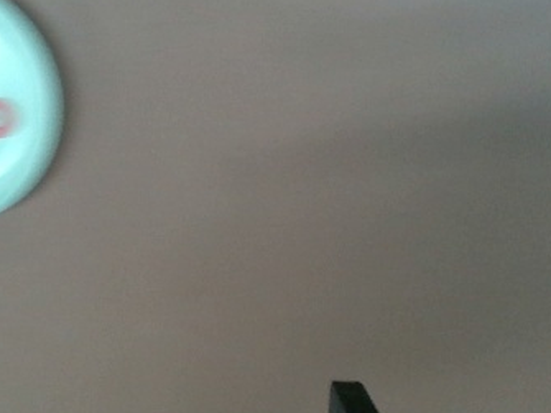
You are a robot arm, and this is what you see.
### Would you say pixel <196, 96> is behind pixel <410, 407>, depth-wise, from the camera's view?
no

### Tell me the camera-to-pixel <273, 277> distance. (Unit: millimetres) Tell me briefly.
Estimated at 560 mm.

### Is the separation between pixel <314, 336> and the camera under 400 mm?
no

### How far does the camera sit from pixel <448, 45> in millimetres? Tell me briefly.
519 mm, roughly.

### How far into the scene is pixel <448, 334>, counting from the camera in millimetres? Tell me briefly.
I'd estimate 603 mm.

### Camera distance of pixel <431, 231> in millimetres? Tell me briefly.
Looks like 569 mm.

